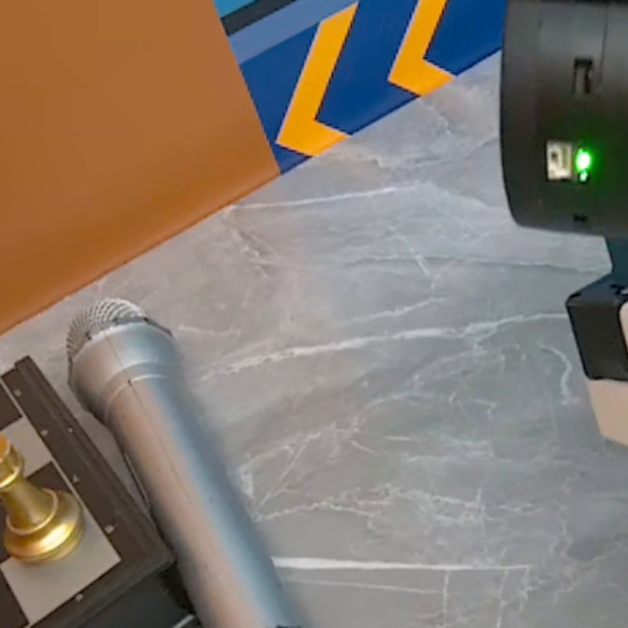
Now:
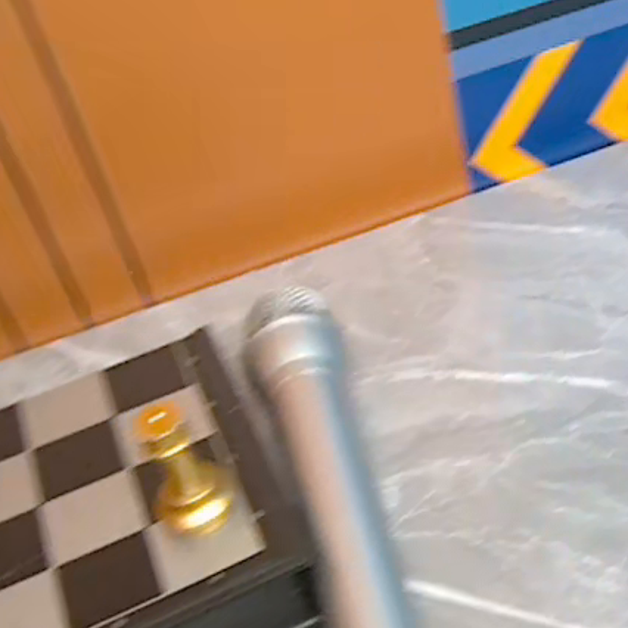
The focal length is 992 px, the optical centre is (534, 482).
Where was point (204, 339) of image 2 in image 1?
[27, 371]
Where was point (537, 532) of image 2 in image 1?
[394, 485]
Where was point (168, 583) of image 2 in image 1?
[31, 613]
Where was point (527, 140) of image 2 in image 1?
[326, 111]
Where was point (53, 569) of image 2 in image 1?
out of view
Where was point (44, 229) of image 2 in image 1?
out of view
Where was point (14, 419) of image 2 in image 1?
out of view
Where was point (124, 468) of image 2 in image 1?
out of view
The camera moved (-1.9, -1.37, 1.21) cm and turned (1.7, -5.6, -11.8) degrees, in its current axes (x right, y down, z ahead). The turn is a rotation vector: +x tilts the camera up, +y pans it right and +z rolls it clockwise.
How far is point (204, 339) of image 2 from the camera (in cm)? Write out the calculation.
Match in image 1: (27, 371)
Lens distortion: small, but non-square pixels can throw off triangulation
Depth by eye ≈ 45.6 cm
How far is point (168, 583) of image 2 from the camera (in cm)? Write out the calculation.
Match in image 1: (31, 613)
Lens distortion: small, but non-square pixels can throw off triangulation
Depth by eye ≈ 35.9 cm
